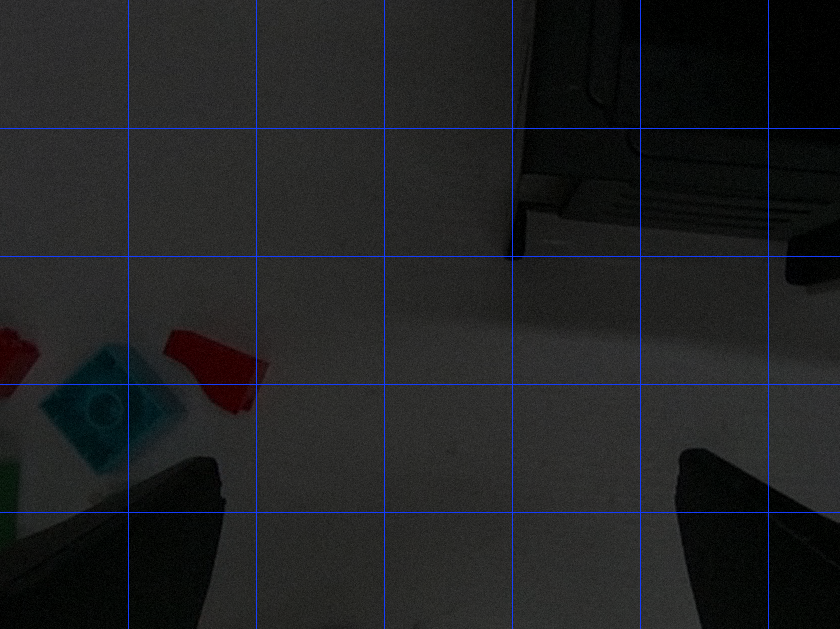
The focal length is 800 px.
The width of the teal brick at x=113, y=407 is 3.5 centimetres.
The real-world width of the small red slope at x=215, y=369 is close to 1.7 centimetres.
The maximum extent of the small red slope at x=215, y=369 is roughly 3.4 centimetres.
